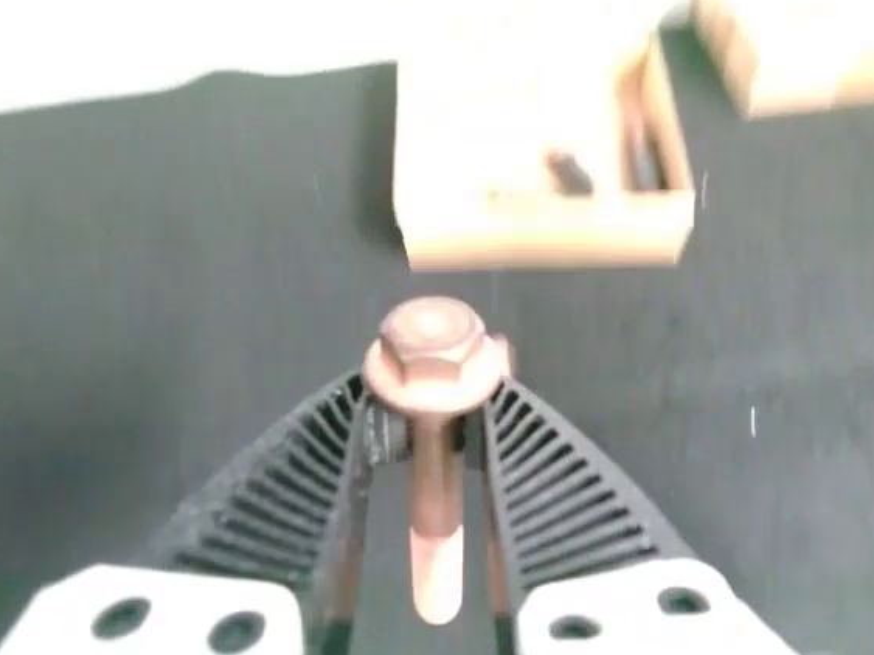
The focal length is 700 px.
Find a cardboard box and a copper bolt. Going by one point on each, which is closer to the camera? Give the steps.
Cardboard box: pixel (482, 110), depth ≈ 46.5 cm
Copper bolt: pixel (433, 365), depth ≈ 11.1 cm
Comparison: 11.1 < 46.5
Closer: copper bolt
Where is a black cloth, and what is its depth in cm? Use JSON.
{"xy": [199, 261], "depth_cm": 40.7}
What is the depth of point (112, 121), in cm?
46.8
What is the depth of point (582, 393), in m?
0.356
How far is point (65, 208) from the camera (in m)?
0.429
